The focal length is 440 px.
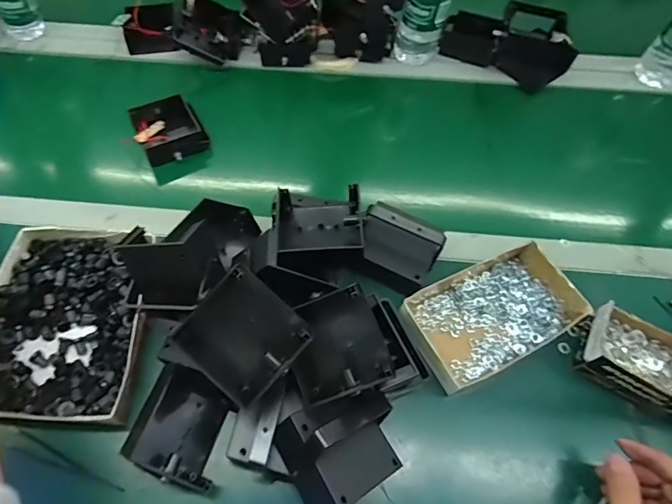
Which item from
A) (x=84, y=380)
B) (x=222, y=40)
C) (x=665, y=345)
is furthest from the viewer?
(x=222, y=40)

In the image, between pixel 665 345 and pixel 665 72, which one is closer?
pixel 665 345

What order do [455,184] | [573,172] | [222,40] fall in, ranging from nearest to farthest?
[222,40], [573,172], [455,184]

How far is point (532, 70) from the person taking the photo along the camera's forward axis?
0.700m

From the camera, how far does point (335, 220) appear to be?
0.472 metres

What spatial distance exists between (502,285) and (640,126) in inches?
19.70

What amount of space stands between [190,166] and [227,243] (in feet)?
0.538

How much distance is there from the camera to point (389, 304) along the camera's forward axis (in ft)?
1.573

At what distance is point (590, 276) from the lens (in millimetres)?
574

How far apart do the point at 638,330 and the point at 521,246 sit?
13.8cm

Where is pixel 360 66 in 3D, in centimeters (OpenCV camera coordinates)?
(3.6, -30.7, 72.8)

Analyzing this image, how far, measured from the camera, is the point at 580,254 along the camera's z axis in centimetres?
57.8

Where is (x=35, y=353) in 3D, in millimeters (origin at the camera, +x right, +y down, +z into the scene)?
(-316, 107, 431)

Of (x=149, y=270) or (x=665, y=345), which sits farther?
(x=665, y=345)

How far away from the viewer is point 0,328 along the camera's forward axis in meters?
0.426

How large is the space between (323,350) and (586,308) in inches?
11.17

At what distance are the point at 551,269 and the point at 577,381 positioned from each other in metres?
0.121

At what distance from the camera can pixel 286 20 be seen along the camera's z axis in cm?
65.2

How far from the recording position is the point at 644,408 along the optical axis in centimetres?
49.2

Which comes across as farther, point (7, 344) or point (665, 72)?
point (665, 72)

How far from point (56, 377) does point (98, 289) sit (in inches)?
3.78

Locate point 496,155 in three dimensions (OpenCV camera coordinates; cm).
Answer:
(38.5, -24.0, 114.2)

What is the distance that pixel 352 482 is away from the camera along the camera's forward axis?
0.374 metres
